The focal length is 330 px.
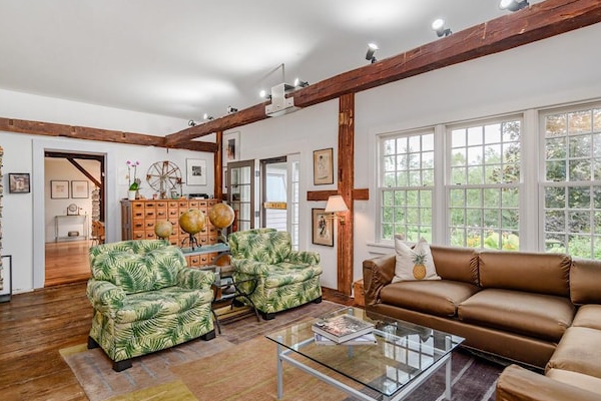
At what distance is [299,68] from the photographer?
4.01 metres

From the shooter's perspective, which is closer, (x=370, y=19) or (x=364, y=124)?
(x=370, y=19)

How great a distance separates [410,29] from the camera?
3.09 m

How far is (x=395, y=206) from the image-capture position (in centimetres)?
427

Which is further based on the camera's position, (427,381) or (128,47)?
(128,47)

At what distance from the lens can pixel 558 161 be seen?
3.12 meters

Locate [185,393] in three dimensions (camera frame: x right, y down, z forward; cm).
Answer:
(-78, 131, 225)

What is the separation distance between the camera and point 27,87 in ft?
15.2

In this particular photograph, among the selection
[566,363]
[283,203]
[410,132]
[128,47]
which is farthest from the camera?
[283,203]

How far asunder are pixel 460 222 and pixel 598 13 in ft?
7.11

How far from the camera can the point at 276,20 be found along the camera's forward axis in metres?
2.91

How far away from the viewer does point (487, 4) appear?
2.70 meters

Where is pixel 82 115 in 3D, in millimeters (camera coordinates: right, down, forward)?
(-3643, -1415, 5433)

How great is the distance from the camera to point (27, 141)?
4904 mm

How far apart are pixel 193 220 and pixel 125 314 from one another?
1288 mm

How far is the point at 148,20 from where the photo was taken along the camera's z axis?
9.50 feet

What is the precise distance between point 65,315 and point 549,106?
5549 millimetres

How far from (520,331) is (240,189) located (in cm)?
507

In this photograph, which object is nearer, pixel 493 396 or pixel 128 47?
pixel 493 396

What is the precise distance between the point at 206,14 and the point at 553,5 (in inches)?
100

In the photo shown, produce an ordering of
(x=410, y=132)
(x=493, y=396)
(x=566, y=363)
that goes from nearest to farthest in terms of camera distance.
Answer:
(x=566, y=363) → (x=493, y=396) → (x=410, y=132)

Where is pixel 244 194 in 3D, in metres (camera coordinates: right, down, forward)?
(-1.09, -0.11, 6.41)

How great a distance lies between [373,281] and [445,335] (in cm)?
99
